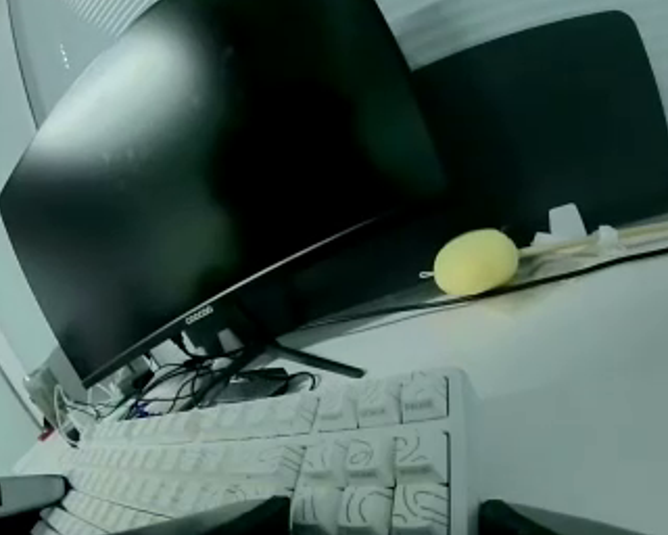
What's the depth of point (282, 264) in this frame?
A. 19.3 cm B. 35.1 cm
B

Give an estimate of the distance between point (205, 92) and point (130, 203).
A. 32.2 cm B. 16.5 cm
B

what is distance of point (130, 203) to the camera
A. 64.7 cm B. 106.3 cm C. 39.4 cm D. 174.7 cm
C

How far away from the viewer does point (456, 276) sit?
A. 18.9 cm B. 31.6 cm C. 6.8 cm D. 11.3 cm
B

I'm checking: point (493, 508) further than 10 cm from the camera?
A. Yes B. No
B

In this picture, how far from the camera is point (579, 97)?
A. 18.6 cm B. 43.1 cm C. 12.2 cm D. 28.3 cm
D

